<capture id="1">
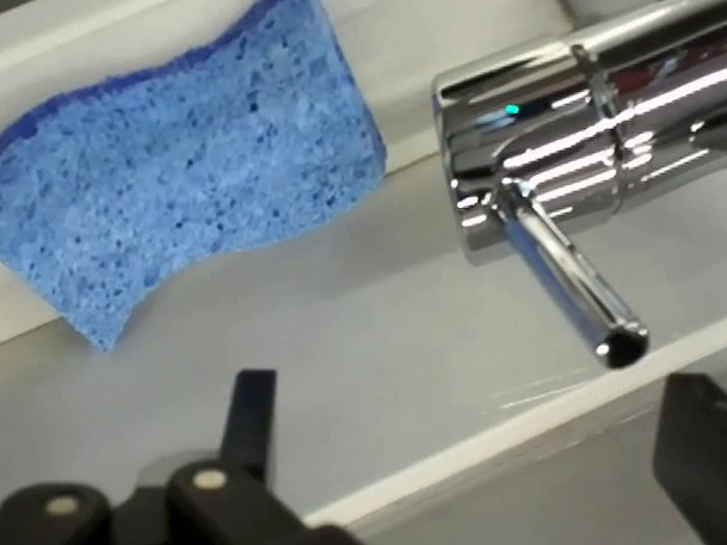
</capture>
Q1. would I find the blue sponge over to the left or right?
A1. left

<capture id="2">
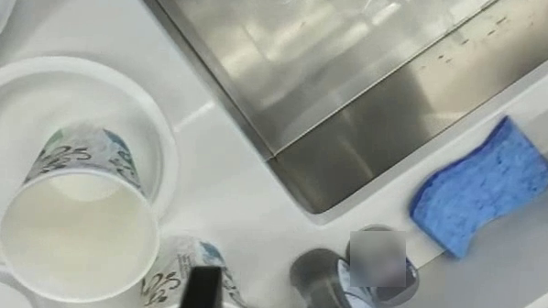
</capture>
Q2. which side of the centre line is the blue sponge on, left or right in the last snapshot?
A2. right

